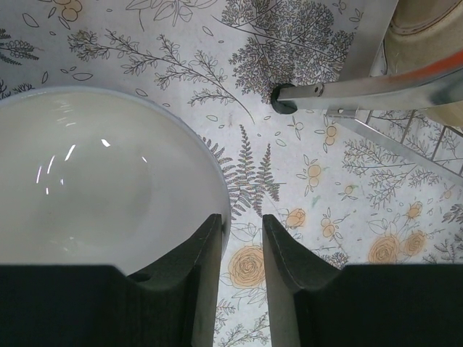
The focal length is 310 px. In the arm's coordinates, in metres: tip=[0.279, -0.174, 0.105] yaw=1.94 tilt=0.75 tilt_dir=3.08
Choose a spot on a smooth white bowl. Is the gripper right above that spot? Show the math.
Smooth white bowl: pixel (83, 183)
Spot straight below the gripper: (200, 178)
Gap right in the image ≈ -0.074 m
Gap up in the image ≈ 0.010 m
Image right, in the arm's axes = (cos(yaw), sin(yaw)) = (cos(1.94), sin(1.94)) = (-0.361, 0.933)
Image up, in the arm's axes = (-sin(yaw), cos(yaw)) = (-0.933, -0.361)
Move = gap right * image right + gap up * image up = -0.074 * (-0.361, 0.933) + 0.010 * (-0.933, -0.361) = (0.017, -0.073) m
Goal = tip + move = (0.279, -0.174) + (0.017, -0.073) = (0.296, -0.247) m
Length of the move = sqrt(0.017^2 + (-0.073)^2) = 0.075 m
Lined up (within 0.02 m)? 0.075 >= 0.02, so no
